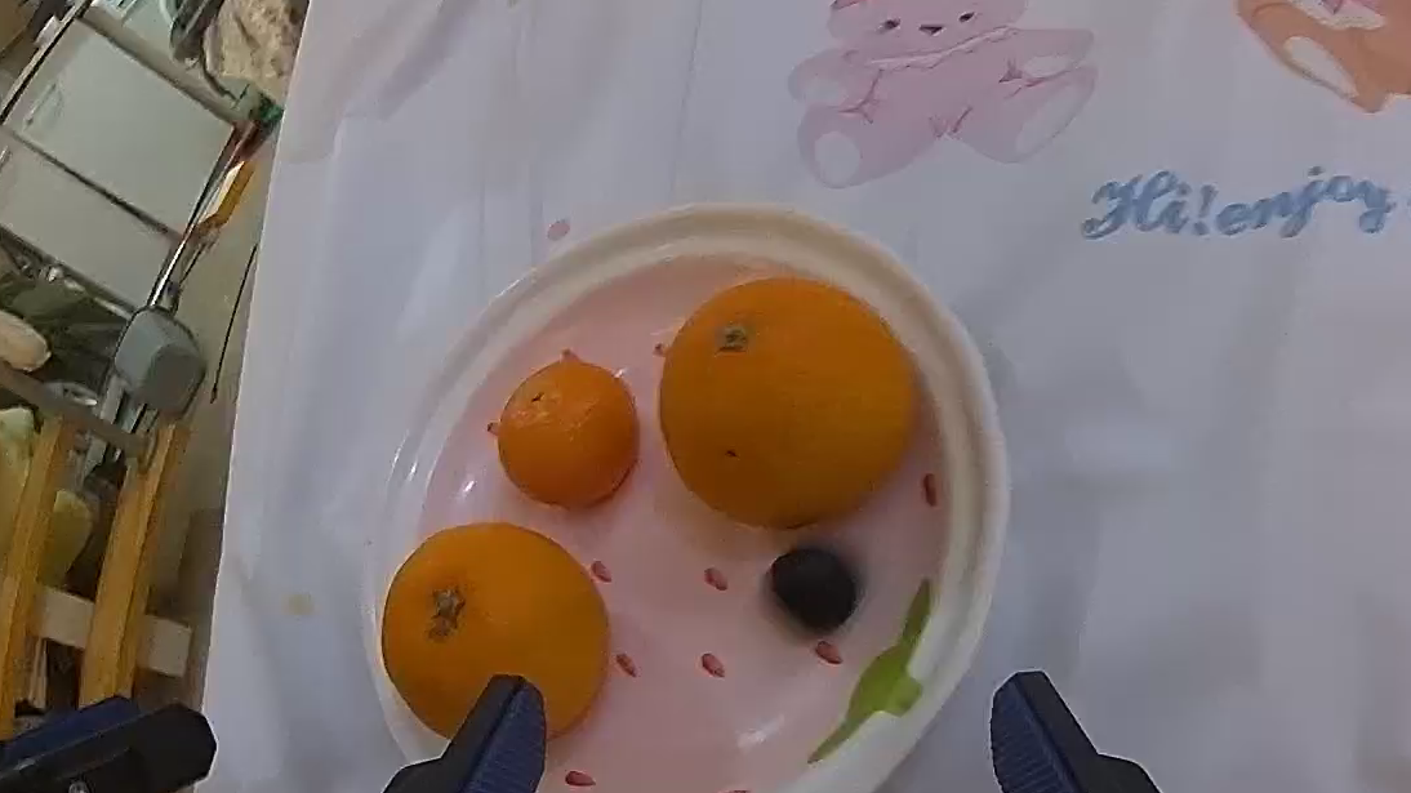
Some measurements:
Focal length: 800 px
To pick up the large orange at 786,384, how wide is it across? 0.06 metres
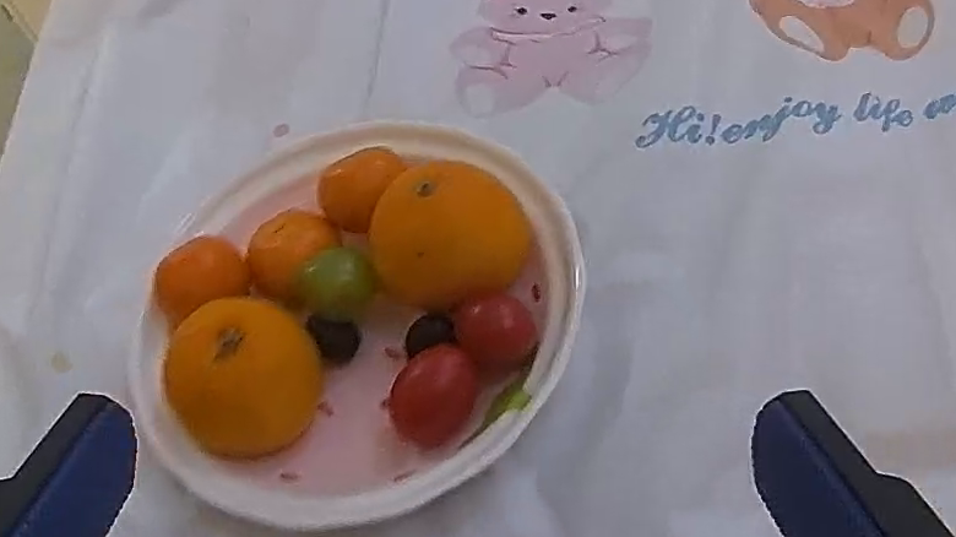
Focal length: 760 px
To pick up the small red tomato at 435,390, how wide is it across? 0.03 metres
